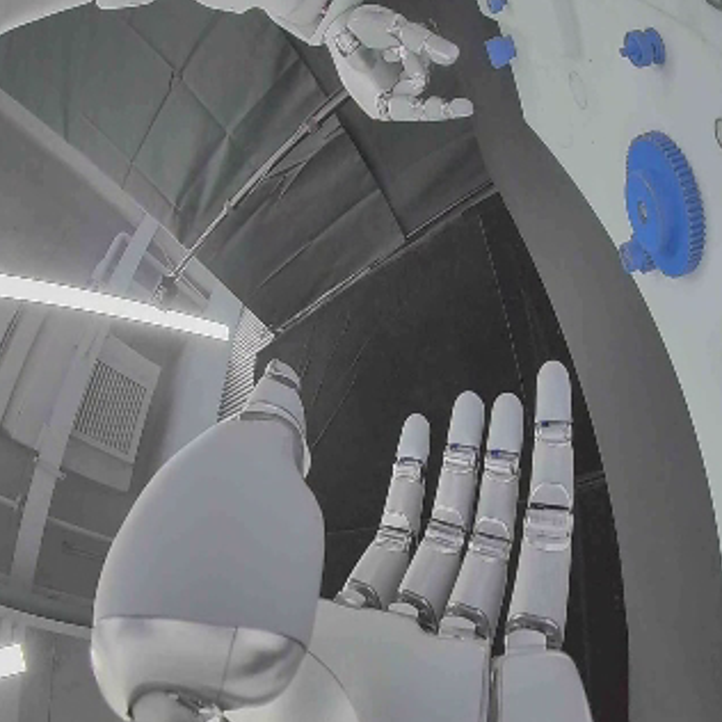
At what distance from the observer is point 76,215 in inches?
67.63

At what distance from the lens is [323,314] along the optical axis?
1263mm

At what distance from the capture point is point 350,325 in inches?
44.86

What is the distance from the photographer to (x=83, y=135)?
780 mm

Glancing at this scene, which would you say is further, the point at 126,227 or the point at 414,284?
the point at 126,227

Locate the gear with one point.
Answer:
(666, 204)

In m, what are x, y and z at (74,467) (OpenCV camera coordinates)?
(-1.906, 0.499, 1.443)

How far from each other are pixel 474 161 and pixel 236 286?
1.12 metres

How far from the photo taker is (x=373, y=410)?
3.103 feet

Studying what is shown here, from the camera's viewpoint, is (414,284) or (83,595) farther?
(83,595)

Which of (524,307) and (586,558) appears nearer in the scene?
(586,558)

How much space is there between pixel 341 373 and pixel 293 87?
0.78m

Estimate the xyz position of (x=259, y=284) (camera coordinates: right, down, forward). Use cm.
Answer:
(-47.9, -30.4, 142.8)

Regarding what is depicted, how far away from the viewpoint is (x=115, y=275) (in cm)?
186.4

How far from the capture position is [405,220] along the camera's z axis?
3.935ft

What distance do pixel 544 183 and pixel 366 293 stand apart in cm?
82.0

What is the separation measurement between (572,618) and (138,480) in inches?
96.67

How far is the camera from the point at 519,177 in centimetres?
45.8
